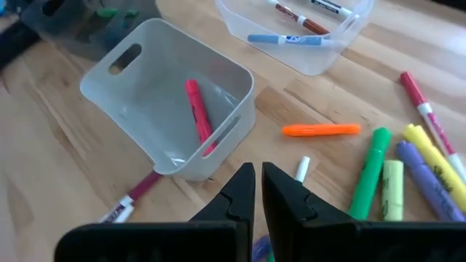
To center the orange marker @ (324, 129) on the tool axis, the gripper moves 91mm right and 41mm down.
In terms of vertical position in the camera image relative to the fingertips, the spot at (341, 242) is further down.
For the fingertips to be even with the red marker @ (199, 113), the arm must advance 207mm.
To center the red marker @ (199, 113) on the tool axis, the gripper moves 61mm left and 32mm down.
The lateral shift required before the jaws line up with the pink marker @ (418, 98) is 198mm right.
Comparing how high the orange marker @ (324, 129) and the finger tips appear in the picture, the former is higher.
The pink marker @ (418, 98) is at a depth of 271mm.
